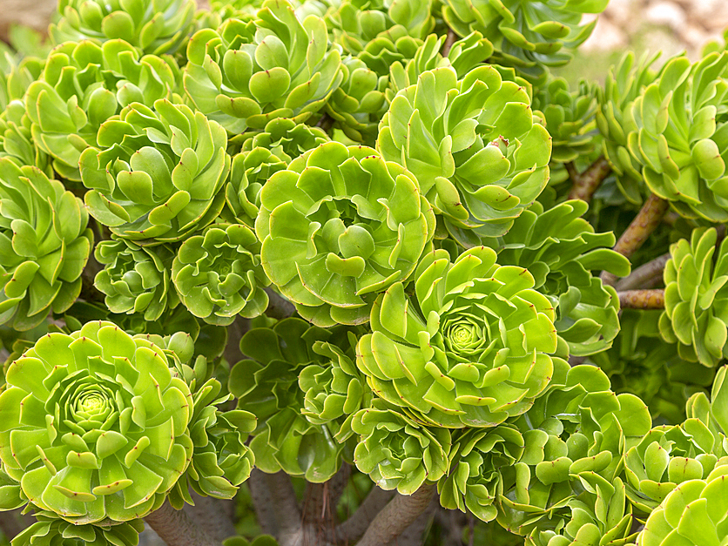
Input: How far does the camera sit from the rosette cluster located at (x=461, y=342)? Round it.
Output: I'd estimate 70 centimetres.
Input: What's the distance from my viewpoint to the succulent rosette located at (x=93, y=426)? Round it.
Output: It's 69 centimetres away.
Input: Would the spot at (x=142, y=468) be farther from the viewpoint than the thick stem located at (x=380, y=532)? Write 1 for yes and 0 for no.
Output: 0
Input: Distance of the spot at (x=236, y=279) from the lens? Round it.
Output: It's about 77 centimetres away.
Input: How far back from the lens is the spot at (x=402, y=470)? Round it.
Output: Its depth is about 73 centimetres.
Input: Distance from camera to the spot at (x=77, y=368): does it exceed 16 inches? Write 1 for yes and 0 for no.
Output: 1
